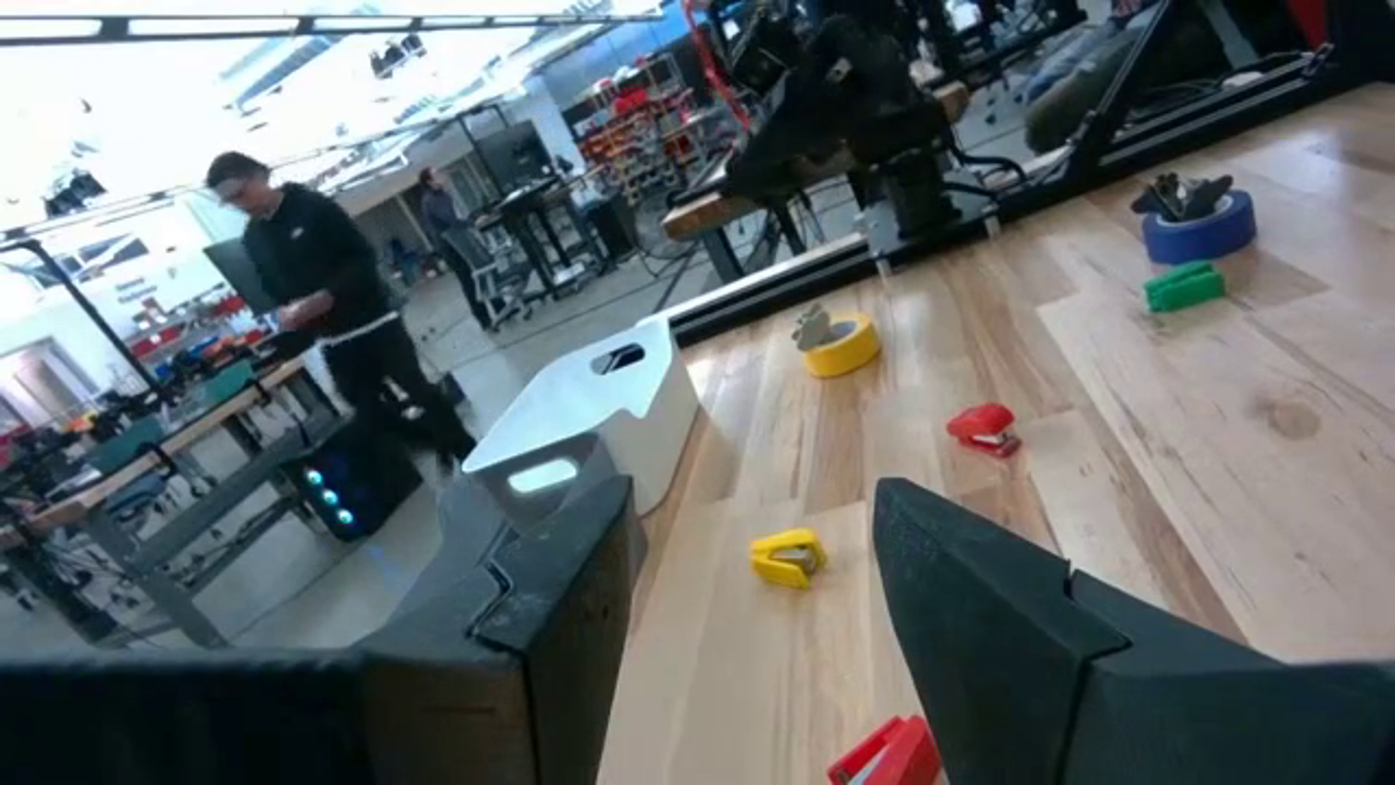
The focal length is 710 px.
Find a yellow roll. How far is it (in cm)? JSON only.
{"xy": [835, 358], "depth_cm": 56.5}
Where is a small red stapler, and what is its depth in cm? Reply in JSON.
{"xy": [981, 426], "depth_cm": 39.9}
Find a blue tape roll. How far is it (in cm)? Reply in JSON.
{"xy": [1193, 240], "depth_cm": 46.5}
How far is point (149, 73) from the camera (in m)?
3.842
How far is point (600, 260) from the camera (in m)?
5.217
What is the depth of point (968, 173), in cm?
71.9
